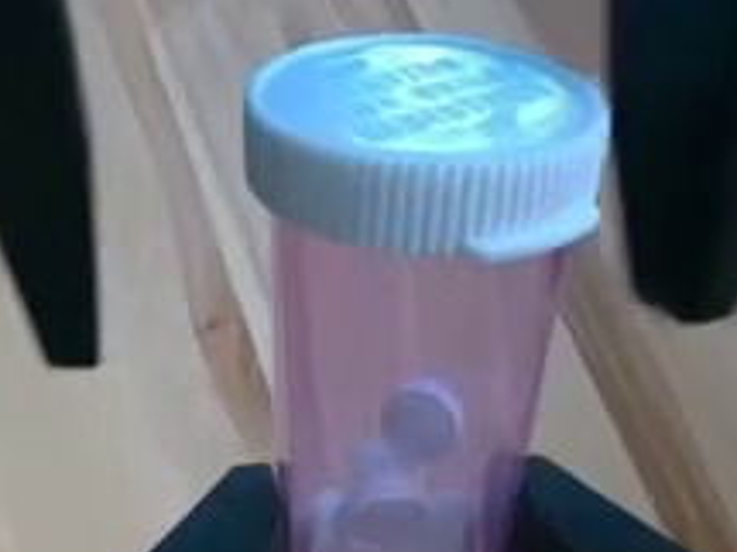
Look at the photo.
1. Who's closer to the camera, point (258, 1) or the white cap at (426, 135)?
The white cap at (426, 135)
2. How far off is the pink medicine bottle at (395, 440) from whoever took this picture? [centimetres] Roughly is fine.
9 centimetres
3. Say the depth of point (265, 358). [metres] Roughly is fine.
0.34 metres
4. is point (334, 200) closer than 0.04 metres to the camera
No
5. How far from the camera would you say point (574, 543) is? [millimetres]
85 millimetres
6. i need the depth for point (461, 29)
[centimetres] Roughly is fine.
37 centimetres
